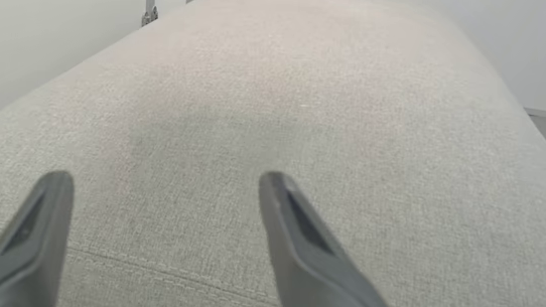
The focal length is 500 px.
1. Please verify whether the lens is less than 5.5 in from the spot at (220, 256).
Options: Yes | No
No
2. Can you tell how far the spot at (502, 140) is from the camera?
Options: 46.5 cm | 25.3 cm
46.5 cm
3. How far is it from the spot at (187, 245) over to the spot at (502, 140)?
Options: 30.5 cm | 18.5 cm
30.5 cm
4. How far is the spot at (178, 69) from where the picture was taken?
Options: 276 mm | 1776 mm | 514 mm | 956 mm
514 mm
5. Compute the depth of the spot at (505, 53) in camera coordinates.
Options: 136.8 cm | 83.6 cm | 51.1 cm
136.8 cm
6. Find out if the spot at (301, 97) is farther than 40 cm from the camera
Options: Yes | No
Yes
